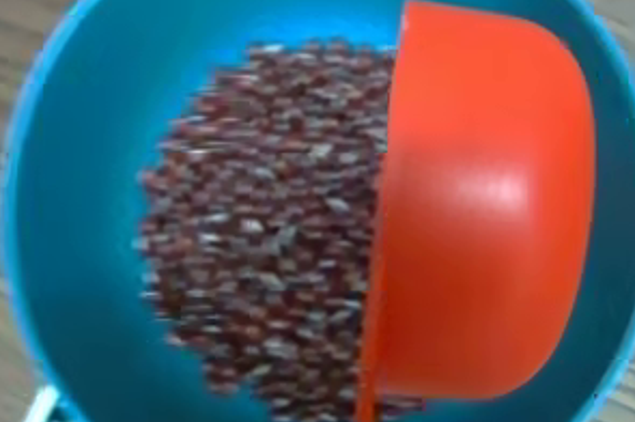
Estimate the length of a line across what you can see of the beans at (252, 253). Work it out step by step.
Actual size ≈ 11.4 cm
Endpoints: (236, 393), (277, 47)
Size in the image = √((277 − 236)² + (393 − 47)²) = 348 px
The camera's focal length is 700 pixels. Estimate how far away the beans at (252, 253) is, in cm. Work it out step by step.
Distance = focal length × actual size / size in the image = 700 × 11.4 / 348 = 22.9 cm
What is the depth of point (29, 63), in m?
0.282
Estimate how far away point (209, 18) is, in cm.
21.3
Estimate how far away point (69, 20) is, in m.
0.177
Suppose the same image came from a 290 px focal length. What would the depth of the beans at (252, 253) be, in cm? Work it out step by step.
Distance = focal length × actual size / size in the image = 290 × 11.4 / 348 = 9.5 cm
